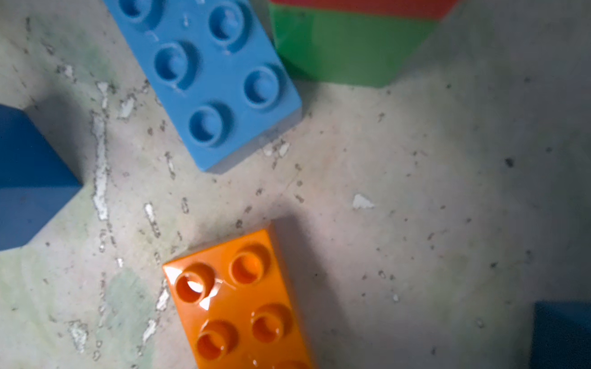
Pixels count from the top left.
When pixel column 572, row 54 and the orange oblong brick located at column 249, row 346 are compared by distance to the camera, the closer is the orange oblong brick located at column 249, row 346.
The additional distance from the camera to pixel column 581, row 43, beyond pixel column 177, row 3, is 2.1cm.
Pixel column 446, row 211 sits 9.9cm from the camera.
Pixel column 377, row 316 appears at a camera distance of 9.8cm.
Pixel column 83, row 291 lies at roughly 9.8cm from the camera.
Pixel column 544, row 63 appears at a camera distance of 9.9cm.
